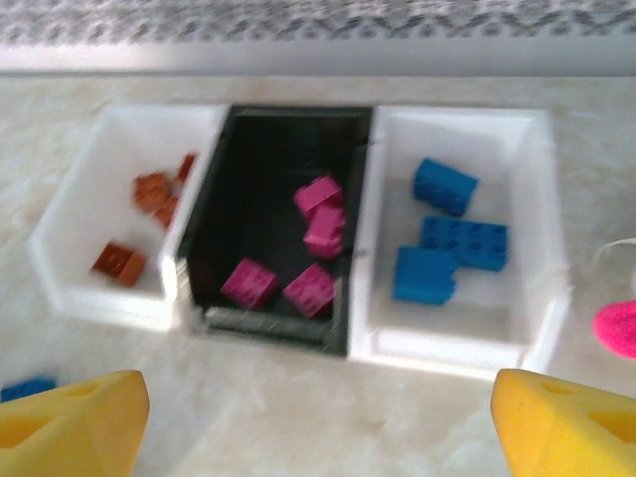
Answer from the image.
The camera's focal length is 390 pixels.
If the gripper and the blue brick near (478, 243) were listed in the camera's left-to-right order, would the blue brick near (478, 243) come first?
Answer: no
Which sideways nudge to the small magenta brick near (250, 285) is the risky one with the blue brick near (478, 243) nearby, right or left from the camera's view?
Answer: right
